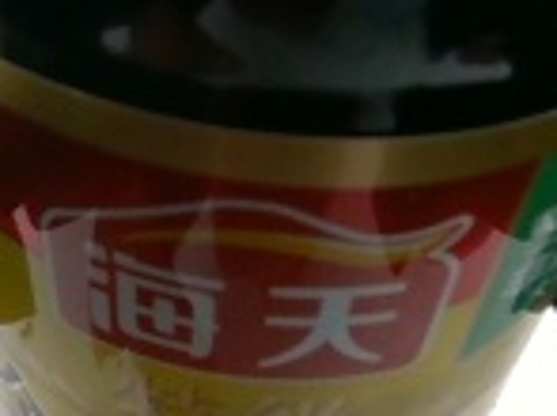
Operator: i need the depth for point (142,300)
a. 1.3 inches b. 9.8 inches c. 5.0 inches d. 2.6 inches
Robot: d. 2.6 inches
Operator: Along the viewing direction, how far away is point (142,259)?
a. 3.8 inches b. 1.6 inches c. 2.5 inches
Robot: c. 2.5 inches
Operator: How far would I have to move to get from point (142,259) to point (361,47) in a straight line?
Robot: 1.0 inches
